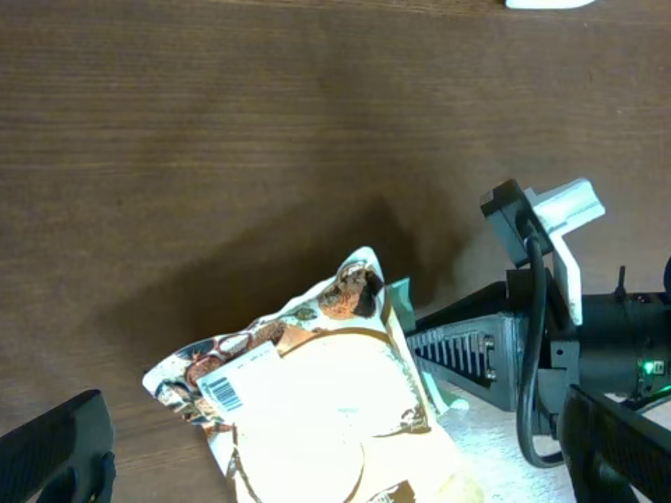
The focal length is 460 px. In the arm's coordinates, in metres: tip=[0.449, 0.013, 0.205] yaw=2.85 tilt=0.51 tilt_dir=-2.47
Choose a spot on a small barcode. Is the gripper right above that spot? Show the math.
Small barcode: at (220, 386)
Where the gripper would land: (236, 292)
Offset right in the image ≈ -0.013 m
Offset up in the image ≈ -0.047 m
Image right, in the arm's axes = (cos(yaw), sin(yaw)) = (cos(2.85), sin(2.85)) = (-0.958, 0.287)
Image up, in the arm's axes = (-sin(yaw), cos(yaw)) = (-0.287, -0.958)
Move = offset right · image right + offset up · image up = -0.013 · (-0.958, 0.287) + (-0.047) · (-0.287, -0.958) = (0.026, 0.041) m
New position = tip + move = (0.449, 0.013) + (0.026, 0.041) = (0.475, 0.054) m
Length of the move = √(0.026² + 0.041²) = 0.049 m
Lined up (within 0.02 m)? 0.049 ≥ 0.02, so no
